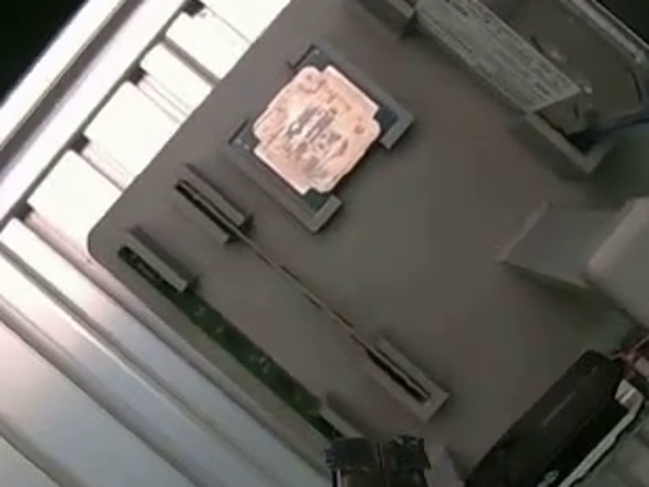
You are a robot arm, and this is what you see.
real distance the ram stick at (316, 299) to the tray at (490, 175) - 0.094 metres
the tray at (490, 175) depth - 0.356 metres
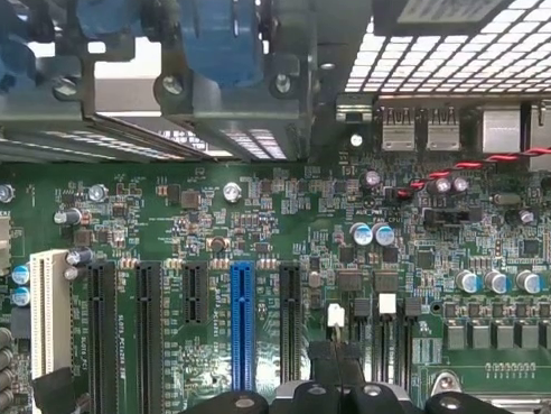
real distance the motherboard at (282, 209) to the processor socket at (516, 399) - 0.132 metres
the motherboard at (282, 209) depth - 0.194 metres
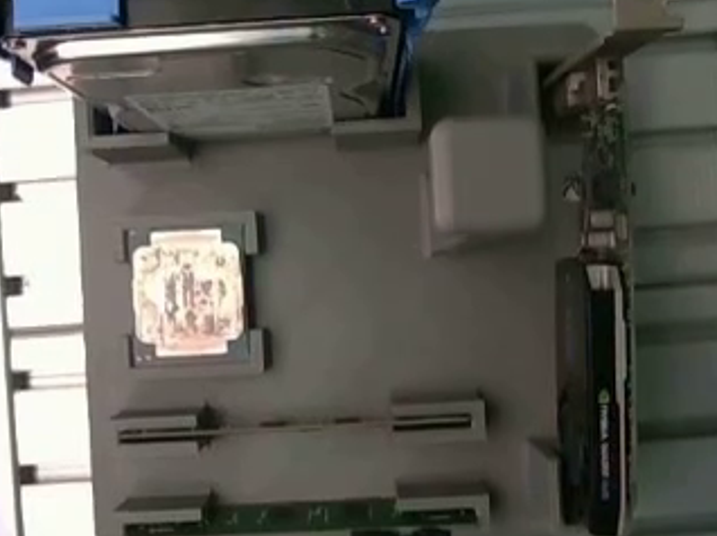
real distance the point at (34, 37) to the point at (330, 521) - 0.213 metres
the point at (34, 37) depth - 0.213 metres
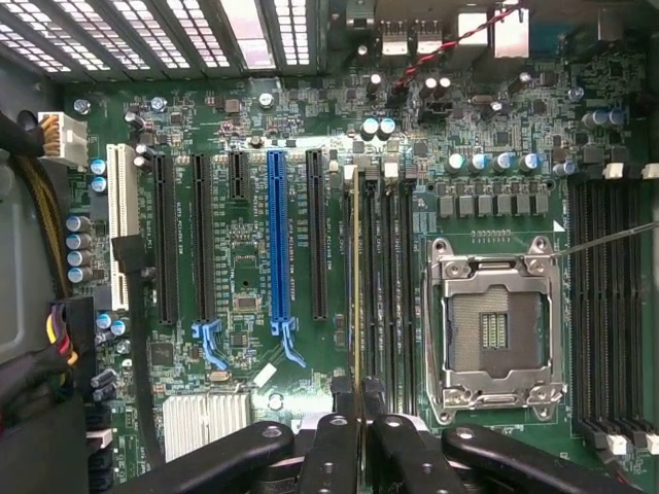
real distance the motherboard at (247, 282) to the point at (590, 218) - 0.194 metres
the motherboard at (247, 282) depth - 0.225 metres
